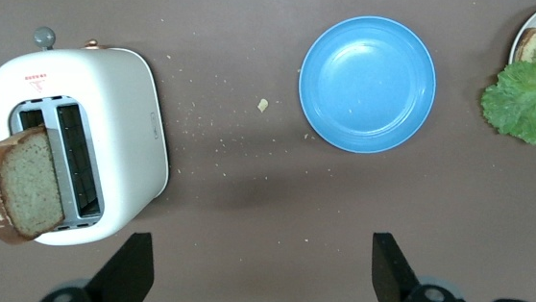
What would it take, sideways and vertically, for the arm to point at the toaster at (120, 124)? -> left: 18.1 cm / up: 1.1 cm
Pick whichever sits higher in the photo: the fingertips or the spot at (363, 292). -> the fingertips
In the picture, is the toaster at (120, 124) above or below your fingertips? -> above
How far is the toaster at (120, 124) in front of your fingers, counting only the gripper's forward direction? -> 26.1 cm
